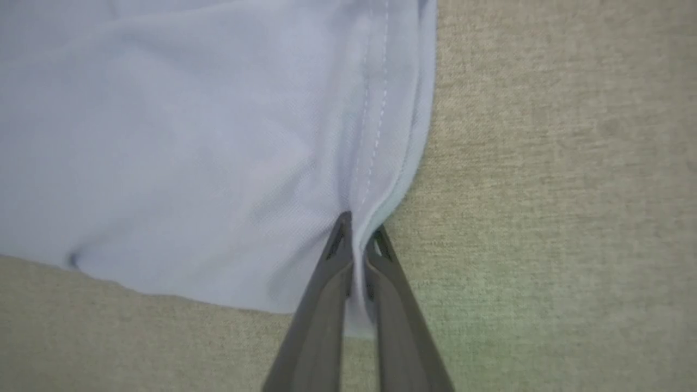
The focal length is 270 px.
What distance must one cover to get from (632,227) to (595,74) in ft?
0.17

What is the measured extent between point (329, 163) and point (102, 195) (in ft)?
0.33

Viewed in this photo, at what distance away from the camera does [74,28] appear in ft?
0.38

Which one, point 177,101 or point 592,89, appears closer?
point 592,89

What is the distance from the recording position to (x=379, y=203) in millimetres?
91

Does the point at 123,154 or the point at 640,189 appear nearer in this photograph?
the point at 640,189

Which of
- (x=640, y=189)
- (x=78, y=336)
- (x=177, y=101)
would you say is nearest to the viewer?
(x=640, y=189)

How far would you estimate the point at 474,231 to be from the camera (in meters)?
0.09

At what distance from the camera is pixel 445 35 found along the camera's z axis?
93 millimetres

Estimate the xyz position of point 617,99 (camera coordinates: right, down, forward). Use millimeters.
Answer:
(87, -31, 84)

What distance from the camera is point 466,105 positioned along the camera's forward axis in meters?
0.09

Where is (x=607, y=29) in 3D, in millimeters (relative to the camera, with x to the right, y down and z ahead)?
(85, -55, 85)

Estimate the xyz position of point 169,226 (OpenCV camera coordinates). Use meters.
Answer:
(-0.076, 0.013, 0.112)

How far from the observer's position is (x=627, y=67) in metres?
0.08

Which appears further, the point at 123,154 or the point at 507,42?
the point at 123,154

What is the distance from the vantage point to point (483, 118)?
9.1cm

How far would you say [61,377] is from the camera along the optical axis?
138 mm

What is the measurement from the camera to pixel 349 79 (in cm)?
9.8

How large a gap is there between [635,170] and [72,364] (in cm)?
26.7

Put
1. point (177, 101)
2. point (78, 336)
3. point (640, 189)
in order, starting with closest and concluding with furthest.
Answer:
point (640, 189) < point (177, 101) < point (78, 336)

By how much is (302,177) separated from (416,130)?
0.04 metres

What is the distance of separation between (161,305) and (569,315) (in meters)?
0.16

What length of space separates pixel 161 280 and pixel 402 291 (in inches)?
4.21
